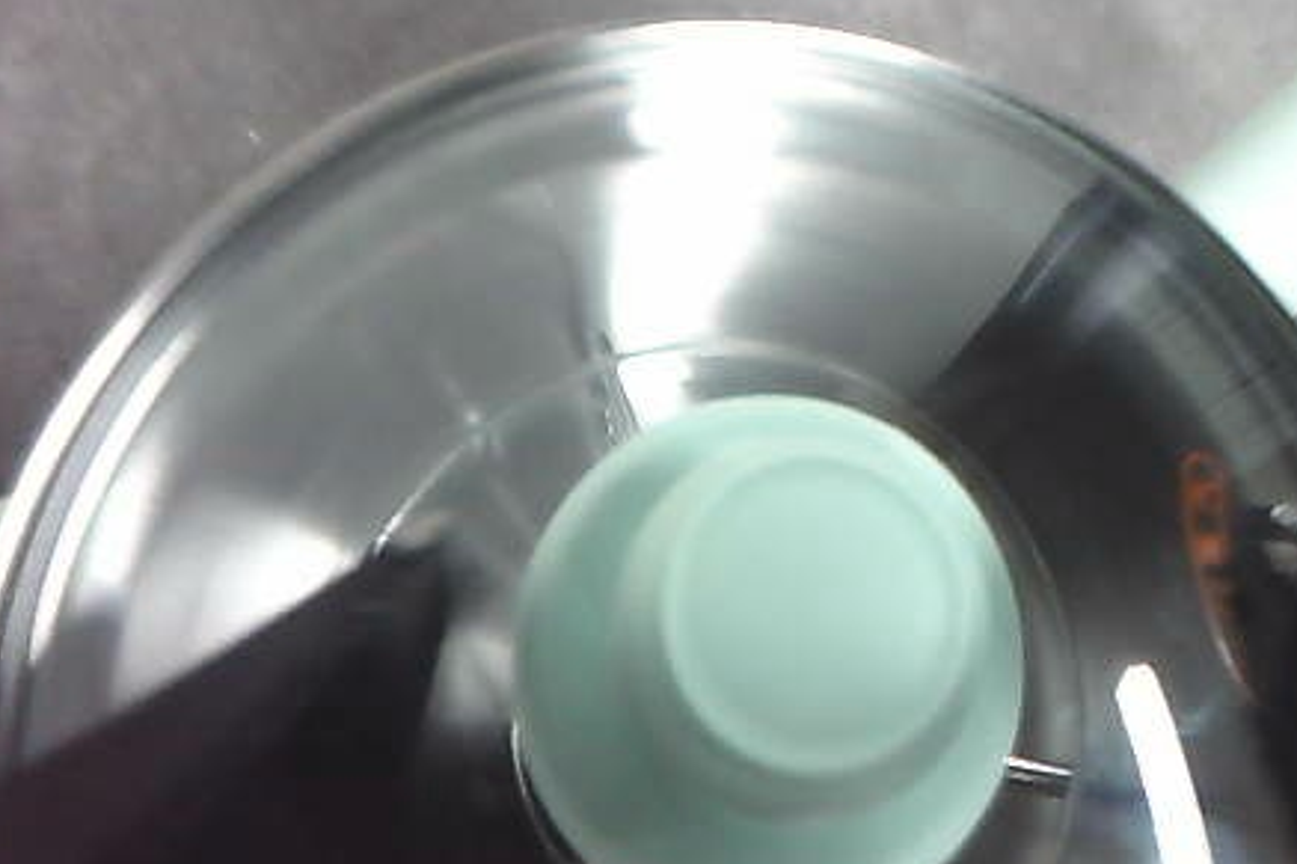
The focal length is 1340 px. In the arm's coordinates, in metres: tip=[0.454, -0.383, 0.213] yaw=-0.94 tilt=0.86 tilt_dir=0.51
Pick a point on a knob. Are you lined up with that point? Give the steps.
Knob: at (767, 654)
Spot straight below the gripper: (852, 557)
Error right in the image: about -0.008 m
Error up in the image: about -0.011 m
Image right, in the arm's axes = (cos(yaw), sin(yaw)) = (cos(-0.94), sin(-0.94)) = (0.590, -0.808)
Image up, in the arm's axes = (-sin(yaw), cos(yaw)) = (0.808, 0.590)
Move = error right * image right + error up * image up = -0.008 * (0.590, -0.808) + (-0.011) * (0.808, 0.590) = (-0.014, 0.000) m
New position = tip + move = (0.454, -0.383) + (-0.014, 0.000) = (0.440, -0.383) m
Distance to move = sqrt((-0.014)^2 + 0.000^2) = 0.014 m
Lined up (within 0.02 m)? 0.014 < 0.02, so yes
